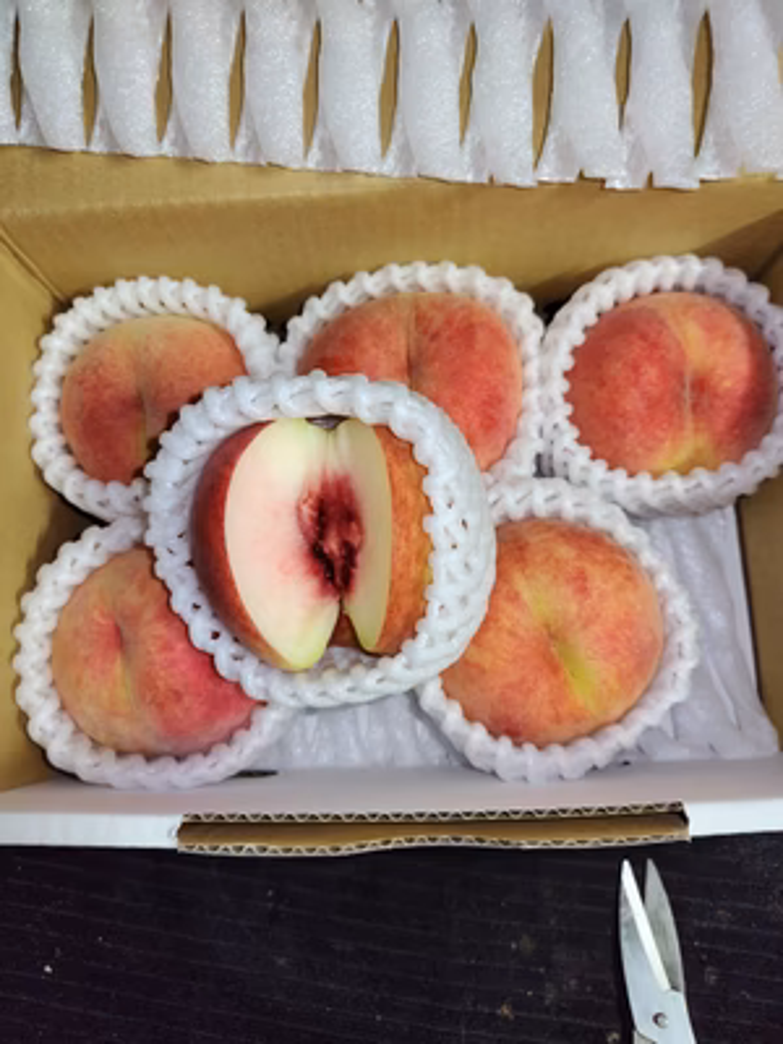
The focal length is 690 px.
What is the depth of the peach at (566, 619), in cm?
26.2
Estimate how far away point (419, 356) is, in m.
0.241
